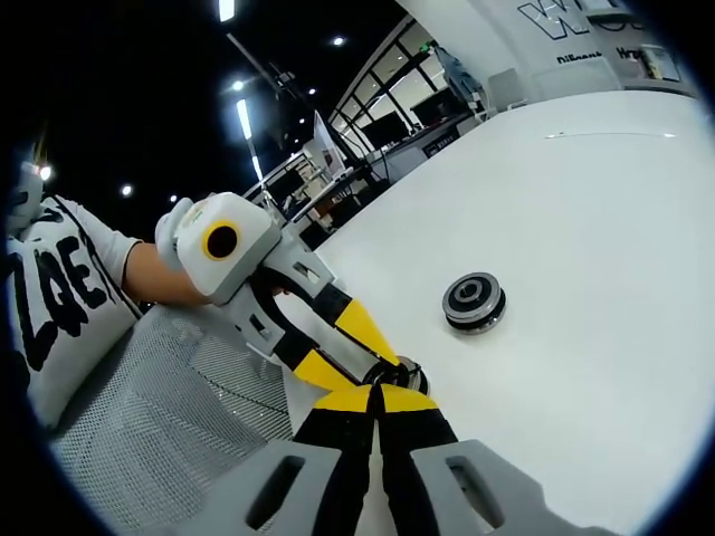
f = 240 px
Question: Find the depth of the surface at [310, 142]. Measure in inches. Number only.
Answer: 178.2

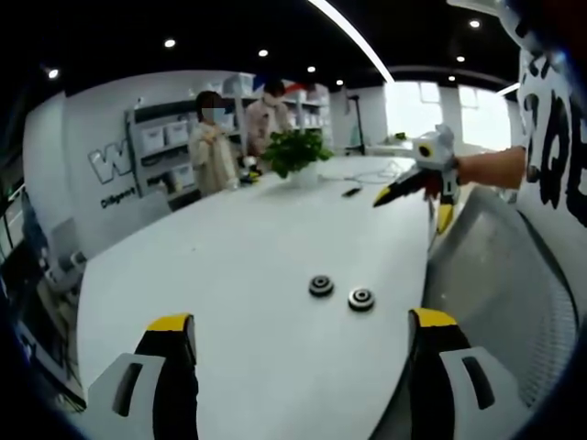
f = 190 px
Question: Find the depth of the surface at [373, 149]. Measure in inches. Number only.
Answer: 126.3

